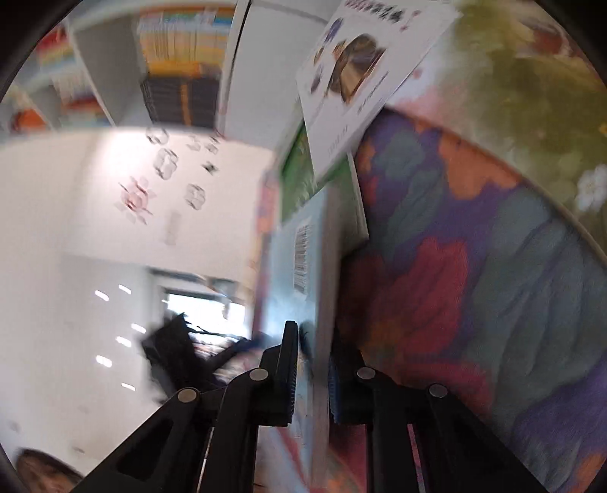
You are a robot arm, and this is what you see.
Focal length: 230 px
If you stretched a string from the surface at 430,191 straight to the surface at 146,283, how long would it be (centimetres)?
about 316.0 centimeters
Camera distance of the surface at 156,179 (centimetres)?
about 150.4 centimeters
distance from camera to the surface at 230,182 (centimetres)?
about 172.4 centimeters
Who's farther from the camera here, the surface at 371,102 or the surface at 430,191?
the surface at 371,102
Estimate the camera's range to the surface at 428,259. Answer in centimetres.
about 8.4 centimeters
